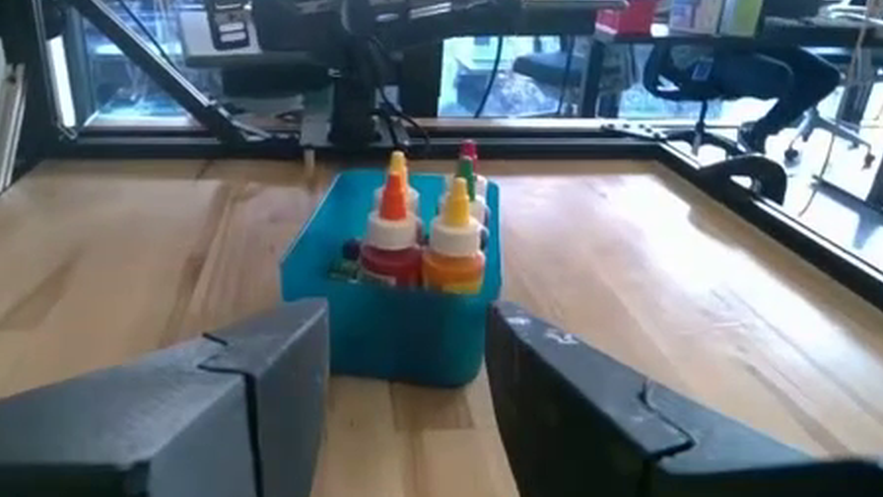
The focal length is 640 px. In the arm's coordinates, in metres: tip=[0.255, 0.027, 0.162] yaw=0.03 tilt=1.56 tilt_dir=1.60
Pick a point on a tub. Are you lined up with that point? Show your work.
Tub: at (383, 318)
Where the gripper would land if it went straight down: below the picture
Gap right in the picture ≈ 0.003 m
Gap up in the picture ≈ 0.213 m
Picture right, in the arm's axes = (cos(yaw), sin(yaw)) = (cos(0.03), sin(0.03)) = (1.000, 0.030)
Picture up, in the arm's axes = (-sin(yaw), cos(yaw)) = (-0.030, 1.000)
Move = gap right × picture right + gap up × picture up = 0.003 × (1.000, 0.030) + 0.213 × (-0.030, 1.000) = (-0.003, 0.213) m
Goal = tip + move = (0.255, 0.027) + (-0.003, 0.213) = (0.252, 0.240) m
Distance to move = √((-0.003)² + 0.213²) = 0.213 m
Lined up (within 0.02 m)? 0.213 ≥ 0.02, so no
